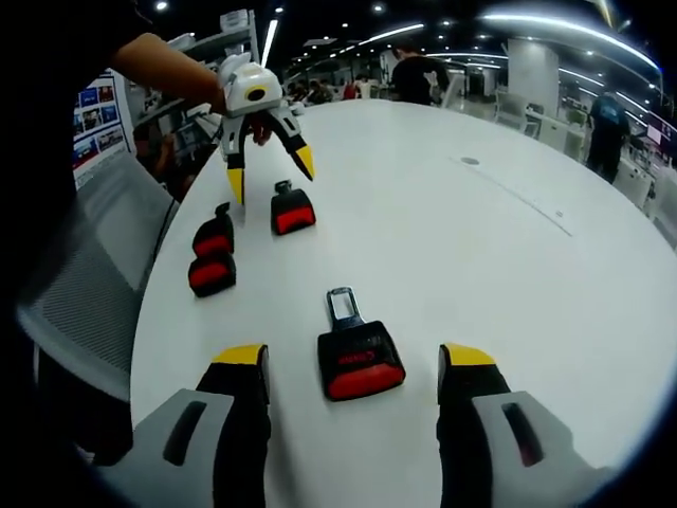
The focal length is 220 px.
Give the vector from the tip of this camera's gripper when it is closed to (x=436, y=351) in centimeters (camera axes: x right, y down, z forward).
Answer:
(6.5, 1.3, 2.1)

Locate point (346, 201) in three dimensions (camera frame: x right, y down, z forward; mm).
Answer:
(3, -71, 313)

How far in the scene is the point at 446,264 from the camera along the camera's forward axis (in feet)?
0.69

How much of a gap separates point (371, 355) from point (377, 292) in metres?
0.08

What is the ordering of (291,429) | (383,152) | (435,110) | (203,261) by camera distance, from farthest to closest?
(435,110), (383,152), (203,261), (291,429)

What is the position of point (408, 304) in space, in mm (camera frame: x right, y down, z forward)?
(54, 45, 182)

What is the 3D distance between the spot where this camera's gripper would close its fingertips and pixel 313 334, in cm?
5.2

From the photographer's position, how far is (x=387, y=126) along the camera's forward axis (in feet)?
2.00

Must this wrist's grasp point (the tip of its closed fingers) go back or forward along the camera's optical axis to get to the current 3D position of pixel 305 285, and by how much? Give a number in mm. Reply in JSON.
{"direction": "forward", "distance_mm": 84}

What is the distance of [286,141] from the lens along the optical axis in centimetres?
26.9

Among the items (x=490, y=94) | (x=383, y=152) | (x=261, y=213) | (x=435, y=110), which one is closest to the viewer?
(x=261, y=213)

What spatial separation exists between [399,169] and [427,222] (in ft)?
0.52

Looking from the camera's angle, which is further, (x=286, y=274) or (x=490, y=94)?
(x=490, y=94)

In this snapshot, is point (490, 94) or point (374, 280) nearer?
point (374, 280)

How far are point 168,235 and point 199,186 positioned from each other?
206 mm

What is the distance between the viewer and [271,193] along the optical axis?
0.36 metres

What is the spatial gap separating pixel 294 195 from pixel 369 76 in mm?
6109

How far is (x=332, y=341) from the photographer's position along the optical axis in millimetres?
134

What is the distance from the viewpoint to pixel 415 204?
0.29 m

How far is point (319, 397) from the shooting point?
13.1 centimetres

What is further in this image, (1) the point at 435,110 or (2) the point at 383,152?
(1) the point at 435,110

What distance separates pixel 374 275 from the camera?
20.9 centimetres

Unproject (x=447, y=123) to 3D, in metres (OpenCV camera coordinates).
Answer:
(0.368, -0.458, 0.643)

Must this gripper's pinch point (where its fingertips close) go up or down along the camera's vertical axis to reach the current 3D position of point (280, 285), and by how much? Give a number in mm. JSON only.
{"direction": "up", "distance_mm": 29}

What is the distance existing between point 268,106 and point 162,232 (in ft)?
0.97

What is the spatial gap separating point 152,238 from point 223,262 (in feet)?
0.85

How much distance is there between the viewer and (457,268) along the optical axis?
20.4 cm
